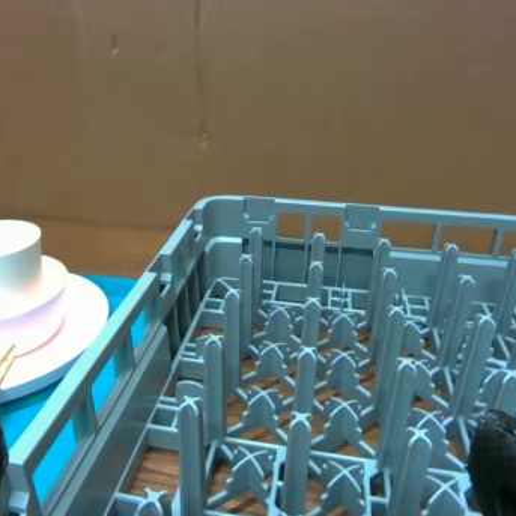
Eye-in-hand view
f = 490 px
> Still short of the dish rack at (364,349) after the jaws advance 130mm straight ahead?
Yes.
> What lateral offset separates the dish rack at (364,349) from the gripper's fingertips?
Should be 102mm right.
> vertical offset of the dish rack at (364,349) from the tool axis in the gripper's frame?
You'd move 160mm down.
